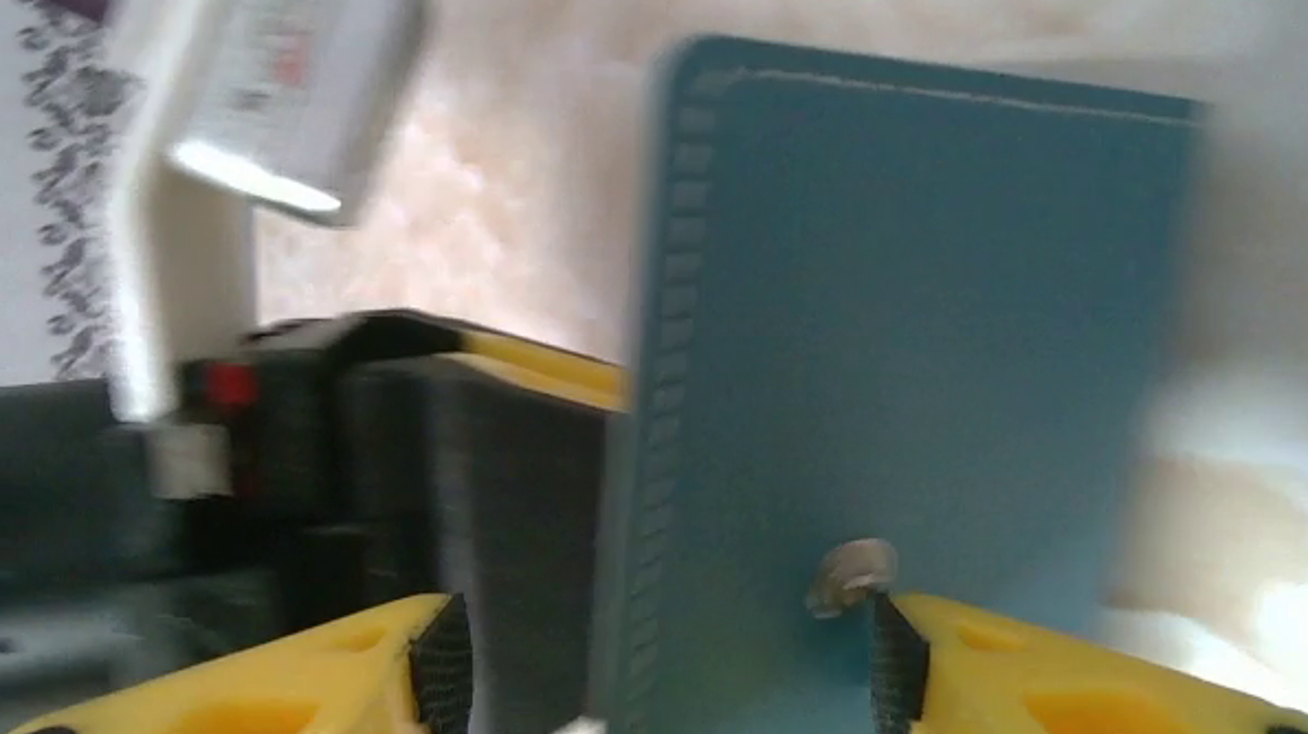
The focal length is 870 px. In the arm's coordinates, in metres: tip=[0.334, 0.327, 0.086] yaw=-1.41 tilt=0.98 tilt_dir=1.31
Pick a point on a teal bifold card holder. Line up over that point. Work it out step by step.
Teal bifold card holder: pixel (909, 273)
Spot straight below the gripper: (1041, 500)
Gap right in the picture ≈ 0.013 m, after correcting for the viewing angle (in raw pixels, the point is left of the landing spot)
Gap up in the picture ≈ 0.039 m
Picture right, in the arm's axes = (cos(yaw), sin(yaw)) = (cos(-1.41), sin(-1.41)) = (0.160, -0.987)
Picture up, in the arm's axes = (-sin(yaw), cos(yaw)) = (0.987, 0.160)
Move = gap right × picture right + gap up × picture up = 0.013 × (0.160, -0.987) + 0.039 × (0.987, 0.160) = (0.041, -0.007) m
Target = tip + move = (0.334, 0.327) + (0.041, -0.007) = (0.375, 0.320) m
Distance to move = √(0.041² + (-0.007)²) = 0.042 m
Already lined up (within 0.02 m)? 0.042 ≥ 0.02, so no
